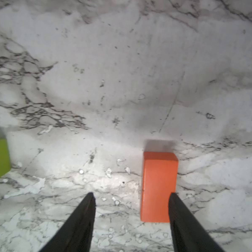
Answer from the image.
Please check if the red-orange bar at (158,185)'s width goes beyond 60 mm. no
Need to know how long the red-orange bar at (158,185) is before moving on. Use millimetres. Roughly is fine. 61
Distance of the red-orange bar at (158,185) from the lens in millimetres? Roughly is fine. 124
